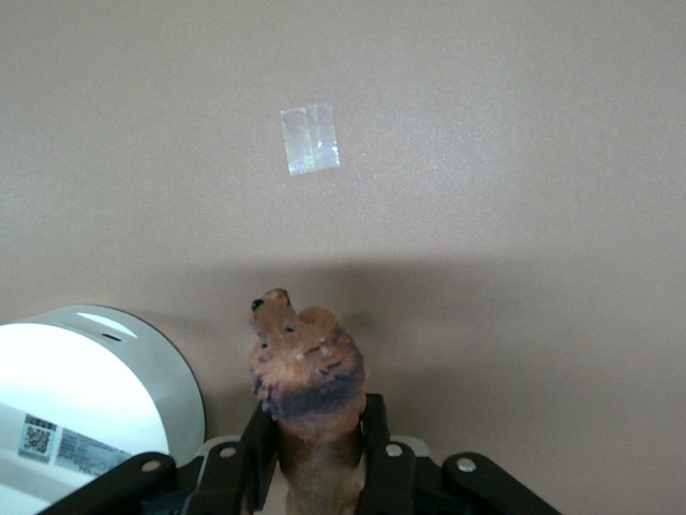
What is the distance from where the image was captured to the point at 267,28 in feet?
0.611

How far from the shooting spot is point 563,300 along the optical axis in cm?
19.1

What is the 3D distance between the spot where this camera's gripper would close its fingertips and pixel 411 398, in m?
0.055

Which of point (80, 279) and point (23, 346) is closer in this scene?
point (23, 346)

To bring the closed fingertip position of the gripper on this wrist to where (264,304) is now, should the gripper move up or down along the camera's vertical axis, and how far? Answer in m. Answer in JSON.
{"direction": "up", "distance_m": 0.050}

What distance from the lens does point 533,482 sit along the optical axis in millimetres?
199

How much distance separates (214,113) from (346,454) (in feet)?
0.510

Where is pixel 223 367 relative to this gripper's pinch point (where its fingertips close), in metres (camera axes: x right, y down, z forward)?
(-0.050, -0.011, 0.039)

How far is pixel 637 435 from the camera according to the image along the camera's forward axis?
19.4 cm

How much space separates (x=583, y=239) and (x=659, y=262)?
36 mm

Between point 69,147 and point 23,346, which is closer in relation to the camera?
point 23,346

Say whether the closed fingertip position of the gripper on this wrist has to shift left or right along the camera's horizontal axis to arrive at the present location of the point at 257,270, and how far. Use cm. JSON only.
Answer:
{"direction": "left", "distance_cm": 3.2}

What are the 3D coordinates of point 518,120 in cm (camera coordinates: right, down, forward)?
(7.7, -6.3, 18.4)

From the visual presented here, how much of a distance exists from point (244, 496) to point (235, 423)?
11.3cm

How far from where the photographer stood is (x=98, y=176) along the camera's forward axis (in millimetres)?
197

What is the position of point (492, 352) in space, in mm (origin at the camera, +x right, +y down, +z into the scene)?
(69, 42, 195)

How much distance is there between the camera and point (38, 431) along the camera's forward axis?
185 mm

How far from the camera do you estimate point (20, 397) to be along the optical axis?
174 millimetres

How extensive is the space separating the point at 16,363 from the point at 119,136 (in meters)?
0.108

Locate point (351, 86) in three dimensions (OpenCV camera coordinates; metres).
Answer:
(0.002, -0.079, 0.187)

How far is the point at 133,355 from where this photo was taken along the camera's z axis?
0.178 m

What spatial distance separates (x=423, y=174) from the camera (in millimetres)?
189

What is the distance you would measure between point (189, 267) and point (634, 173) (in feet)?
0.685

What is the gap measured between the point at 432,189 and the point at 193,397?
0.149 metres
